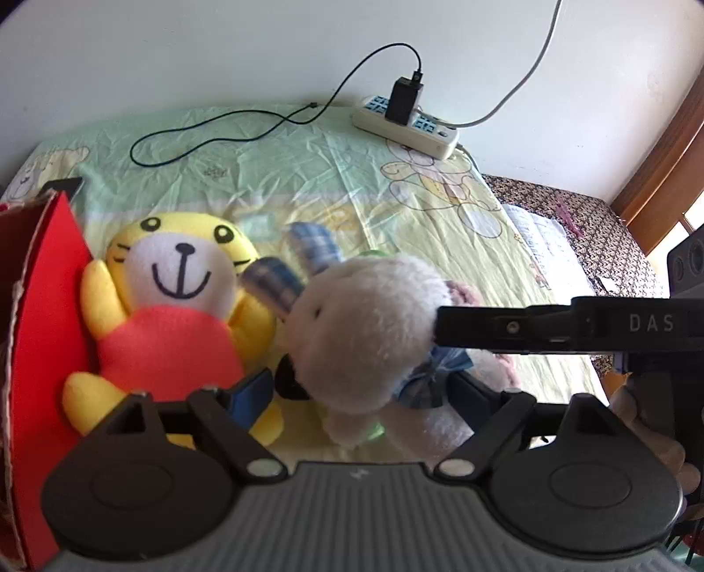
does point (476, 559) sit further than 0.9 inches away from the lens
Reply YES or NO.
YES
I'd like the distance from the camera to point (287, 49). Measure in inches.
Roughly 15.5 inches
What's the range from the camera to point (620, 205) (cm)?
Roughly 94.5 centimeters
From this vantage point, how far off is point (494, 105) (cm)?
Roughly 57.0 centimeters
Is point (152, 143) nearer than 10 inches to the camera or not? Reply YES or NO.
NO
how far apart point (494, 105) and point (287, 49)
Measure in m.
Roughly 0.432 meters
